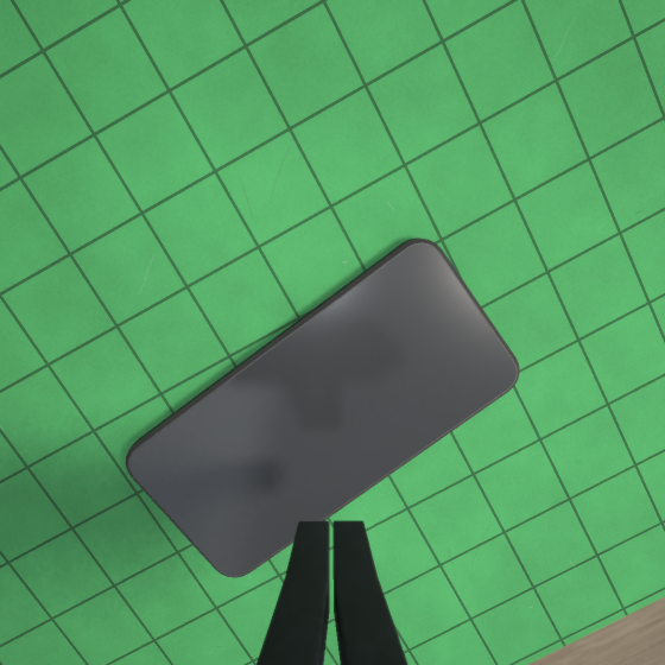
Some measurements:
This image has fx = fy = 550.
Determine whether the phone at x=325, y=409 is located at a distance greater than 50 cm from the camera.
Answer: No
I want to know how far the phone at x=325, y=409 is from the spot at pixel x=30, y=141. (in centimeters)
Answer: 14.3
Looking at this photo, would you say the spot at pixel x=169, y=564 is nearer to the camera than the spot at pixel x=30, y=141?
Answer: No
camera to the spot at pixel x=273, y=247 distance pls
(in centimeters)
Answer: 20.3
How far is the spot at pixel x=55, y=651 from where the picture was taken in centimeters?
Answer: 23.3
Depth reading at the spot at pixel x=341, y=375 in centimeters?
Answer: 20.6
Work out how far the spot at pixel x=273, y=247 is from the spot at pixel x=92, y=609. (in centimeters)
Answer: 17.1
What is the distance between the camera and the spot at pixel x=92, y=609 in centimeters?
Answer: 23.0
